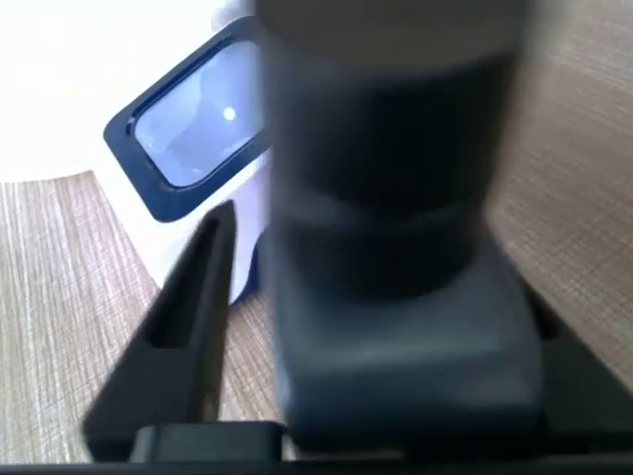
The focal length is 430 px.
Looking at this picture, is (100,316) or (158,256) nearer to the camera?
(158,256)

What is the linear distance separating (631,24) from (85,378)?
1.052ft

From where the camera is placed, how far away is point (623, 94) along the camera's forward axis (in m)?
0.21

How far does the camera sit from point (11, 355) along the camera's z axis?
7.55 inches

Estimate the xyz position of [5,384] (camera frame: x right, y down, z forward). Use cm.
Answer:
(-13.8, 6.5, 18.3)

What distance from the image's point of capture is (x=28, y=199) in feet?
0.86

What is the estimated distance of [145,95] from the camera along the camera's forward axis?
0.606 feet

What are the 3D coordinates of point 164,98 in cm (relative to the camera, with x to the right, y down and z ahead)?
(-6.7, -6.1, 18.4)

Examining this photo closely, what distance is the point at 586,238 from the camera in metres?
0.17

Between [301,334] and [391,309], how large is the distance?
0.01 metres

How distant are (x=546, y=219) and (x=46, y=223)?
10.24 inches

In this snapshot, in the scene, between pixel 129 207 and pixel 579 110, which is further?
pixel 579 110

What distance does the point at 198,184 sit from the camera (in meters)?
0.15

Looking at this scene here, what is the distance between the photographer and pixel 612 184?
7.04 inches

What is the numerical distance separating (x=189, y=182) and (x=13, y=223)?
0.17 metres

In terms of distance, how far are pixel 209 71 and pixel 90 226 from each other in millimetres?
117

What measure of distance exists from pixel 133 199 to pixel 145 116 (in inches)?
1.71

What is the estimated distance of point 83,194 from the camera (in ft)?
0.84

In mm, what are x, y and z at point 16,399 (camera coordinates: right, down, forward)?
(-129, 69, 177)

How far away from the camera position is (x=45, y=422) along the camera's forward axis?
0.549 feet

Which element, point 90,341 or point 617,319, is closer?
point 617,319
